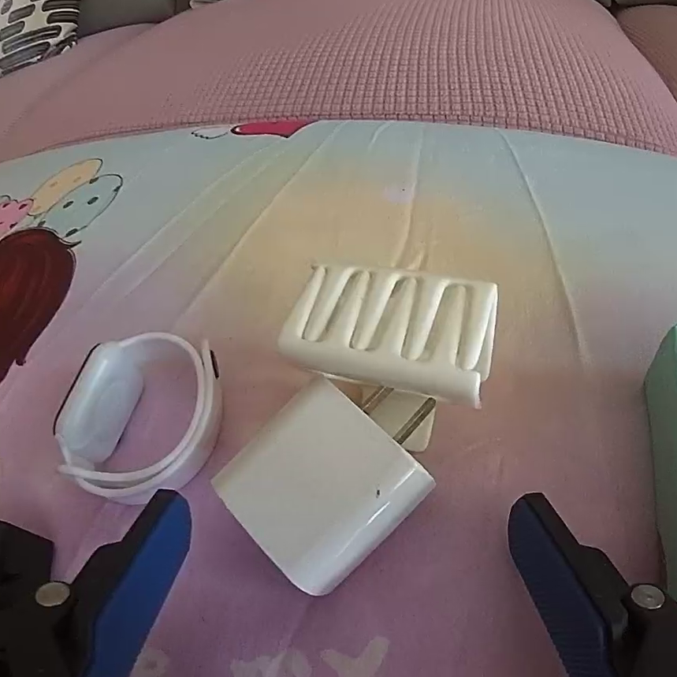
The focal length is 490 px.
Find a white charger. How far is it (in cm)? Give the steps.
Pixel: (321, 485)
Endpoints: (282, 410), (397, 525)
Size in pixels = sqrt((397 - 282)^2 + (525 - 410)^2) = 163 px
Actual size ≈ 4.0 cm
Distance from the camera = focal length * actual size / size in pixels = 490 * 4.0 / 163 = 12.0 cm
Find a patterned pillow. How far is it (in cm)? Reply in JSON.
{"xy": [36, 12], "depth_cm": 61.2}
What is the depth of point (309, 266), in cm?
18.5
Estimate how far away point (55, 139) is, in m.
0.370
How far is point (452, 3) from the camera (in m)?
0.384
